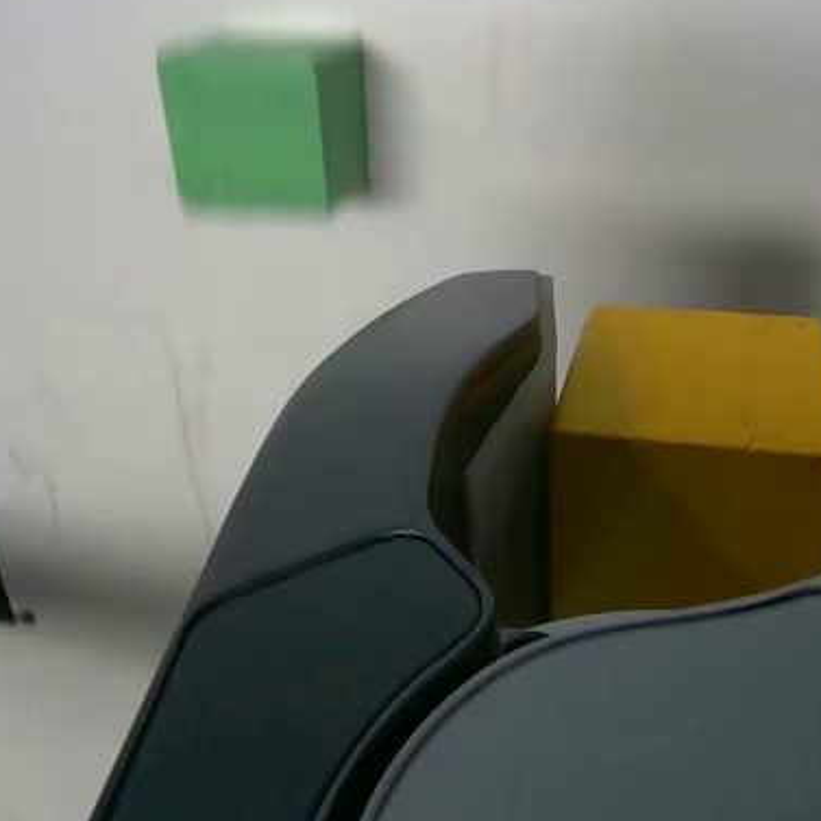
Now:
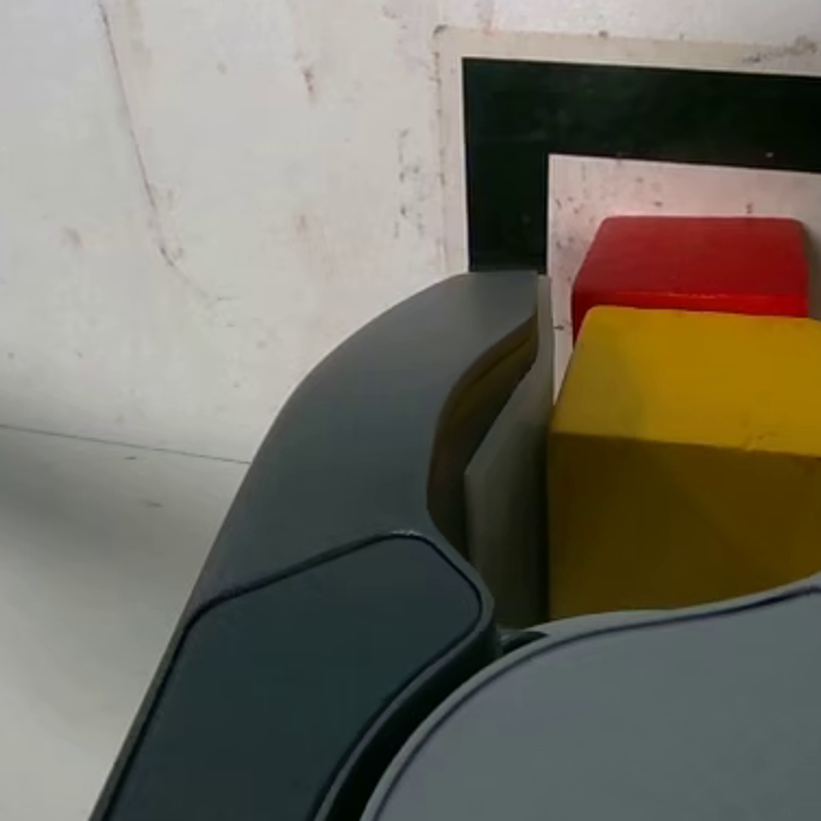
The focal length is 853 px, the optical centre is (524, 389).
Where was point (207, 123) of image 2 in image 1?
hidden
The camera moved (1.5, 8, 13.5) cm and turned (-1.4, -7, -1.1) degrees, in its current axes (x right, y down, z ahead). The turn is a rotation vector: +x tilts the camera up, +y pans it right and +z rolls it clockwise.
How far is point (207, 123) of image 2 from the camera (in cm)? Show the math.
Same point in image 1: hidden, so can't triangulate
Depth by eye ≈ 18.9 cm
